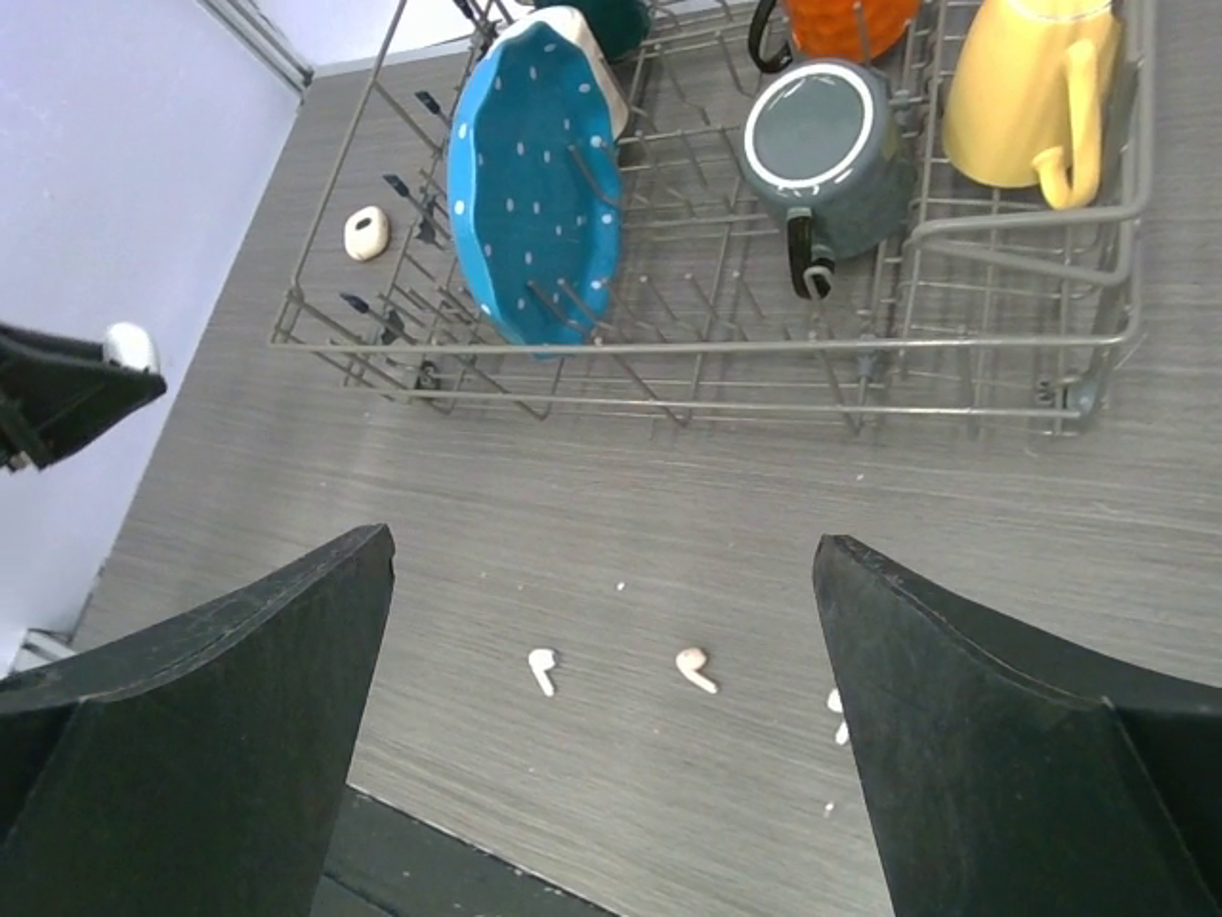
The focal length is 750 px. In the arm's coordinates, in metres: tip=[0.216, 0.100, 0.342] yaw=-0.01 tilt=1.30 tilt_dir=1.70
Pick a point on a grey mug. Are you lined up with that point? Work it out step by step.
Grey mug: pixel (825, 161)
Where the gripper would land if lowered straight down: (860, 689)
Gap right in the image ≈ 0.033 m (as if seen from straight overhead; perspective puts the point's pixel left of the landing spot)
Gap up in the image ≈ 0.259 m
Image right, in the arm's axes = (cos(yaw), sin(yaw)) = (cos(-0.01), sin(-0.01)) = (1.000, -0.010)
Image up, in the arm's axes = (-sin(yaw), cos(yaw)) = (0.010, 1.000)
Move = gap right × image right + gap up × image up = 0.033 × (1.000, -0.010) + 0.259 × (0.010, 1.000) = (0.036, 0.259) m
Target = tip + move = (0.216, 0.100) + (0.036, 0.259) = (0.252, 0.359) m
Length of the move = √(0.036² + 0.259²) = 0.261 m
Lined up (within 0.02 m)? 0.261 ≥ 0.02, so no
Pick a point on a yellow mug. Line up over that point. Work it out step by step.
Yellow mug: pixel (1037, 62)
Where the gripper would land if lowered straight down: (860, 689)
Gap right in the image ≈ 0.138 m
Gap up in the image ≈ 0.278 m
Image right, in the arm's axes = (cos(yaw), sin(yaw)) = (cos(-0.01), sin(-0.01)) = (1.000, -0.010)
Image up, in the arm's axes = (-sin(yaw), cos(yaw)) = (0.010, 1.000)
Move = gap right × image right + gap up × image up = 0.138 × (1.000, -0.010) + 0.278 × (0.010, 1.000) = (0.141, 0.277) m
Target = tip + move = (0.216, 0.100) + (0.141, 0.277) = (0.357, 0.377) m
Length of the move = √(0.141² + 0.277²) = 0.311 m
Lined up already (within 0.02 m)? 0.311 ≥ 0.02, so no
